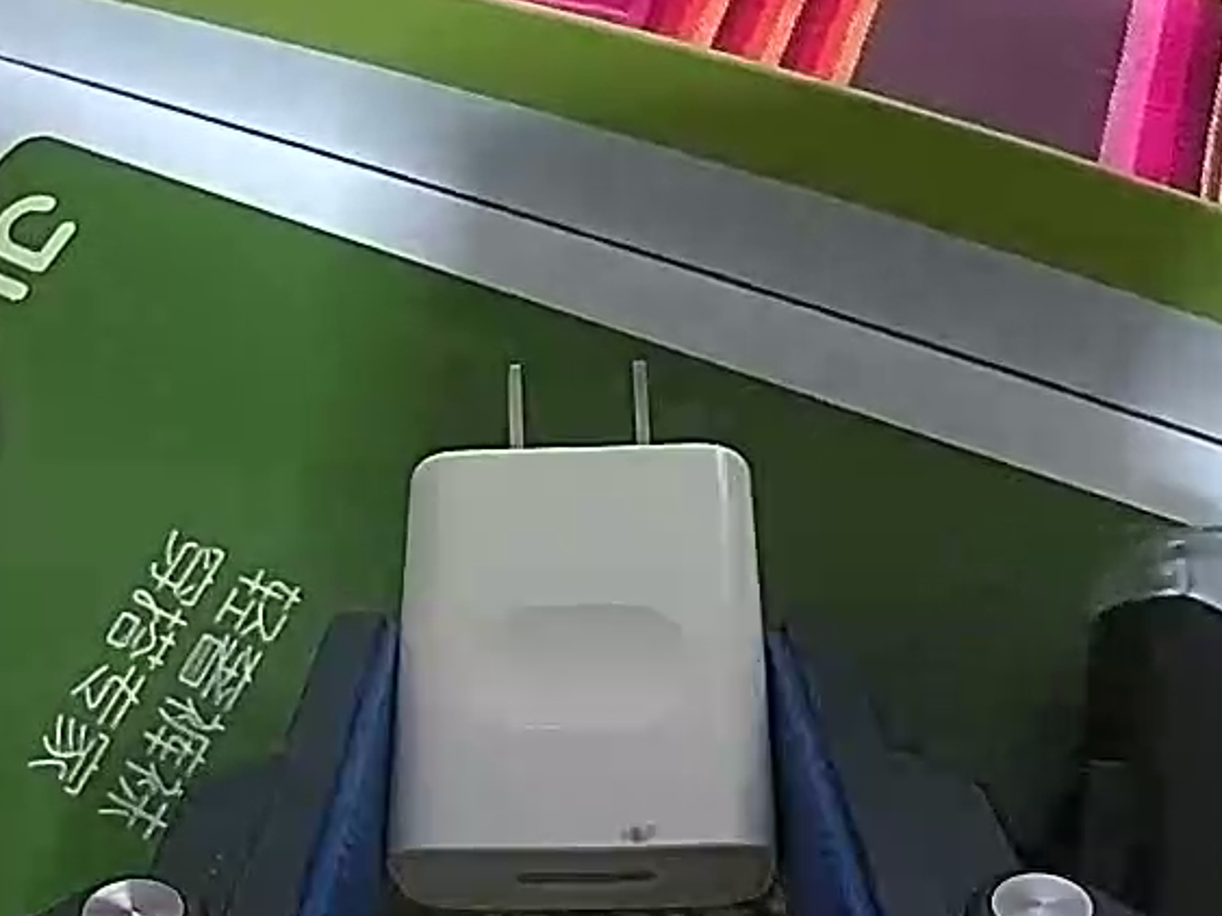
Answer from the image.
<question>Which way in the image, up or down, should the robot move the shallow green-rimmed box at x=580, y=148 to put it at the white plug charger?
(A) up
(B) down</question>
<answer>(B)</answer>
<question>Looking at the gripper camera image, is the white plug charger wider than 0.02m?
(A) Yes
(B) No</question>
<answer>(A)</answer>
